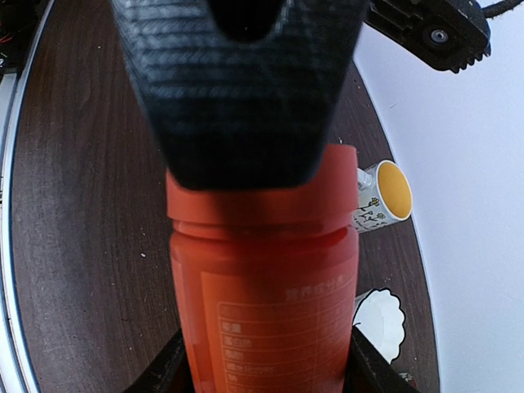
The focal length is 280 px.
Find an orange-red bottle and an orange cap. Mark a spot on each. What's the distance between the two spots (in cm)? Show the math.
Orange-red bottle: at (264, 259), depth ~ 5.0 cm
Orange cap: at (330, 196), depth ~ 5.3 cm
Offset across the image ~ 1.7 cm
Depth offset = 5.3 - 5.0 = 0.3 cm
Distance = sqrt(offset across the image**2 + depth offset**2) = sqrt(1.7**2 + 0.3**2) = 1.7 cm
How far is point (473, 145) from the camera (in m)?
0.46
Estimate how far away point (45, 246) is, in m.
0.23
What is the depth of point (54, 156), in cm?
25.9
